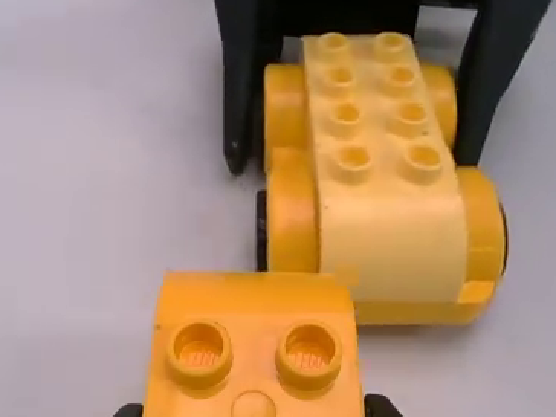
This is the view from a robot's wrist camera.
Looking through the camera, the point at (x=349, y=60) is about 0.169 metres away.
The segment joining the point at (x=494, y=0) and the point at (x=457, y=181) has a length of 0.065 metres.
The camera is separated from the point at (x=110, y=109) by 0.216 metres.
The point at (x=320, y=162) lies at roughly 0.139 metres from the camera.
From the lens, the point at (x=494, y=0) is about 0.169 metres away.
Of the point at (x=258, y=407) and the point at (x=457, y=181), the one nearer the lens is the point at (x=258, y=407).
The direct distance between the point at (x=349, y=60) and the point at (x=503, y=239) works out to 0.066 metres.
